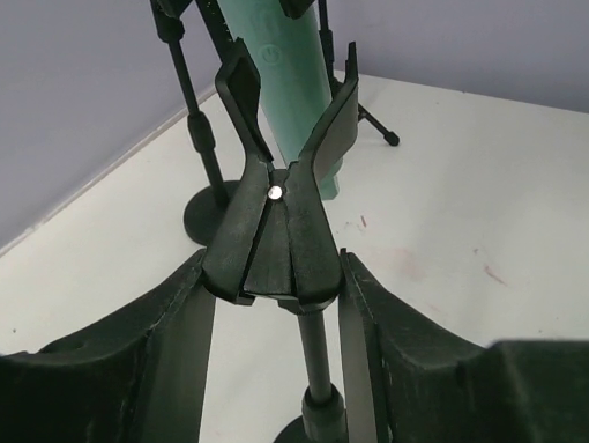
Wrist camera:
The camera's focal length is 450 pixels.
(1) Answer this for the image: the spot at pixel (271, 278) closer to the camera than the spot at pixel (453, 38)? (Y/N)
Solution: Y
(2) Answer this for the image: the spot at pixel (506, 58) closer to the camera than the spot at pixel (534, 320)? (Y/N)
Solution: N
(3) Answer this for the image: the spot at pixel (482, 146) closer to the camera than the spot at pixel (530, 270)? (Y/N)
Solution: N
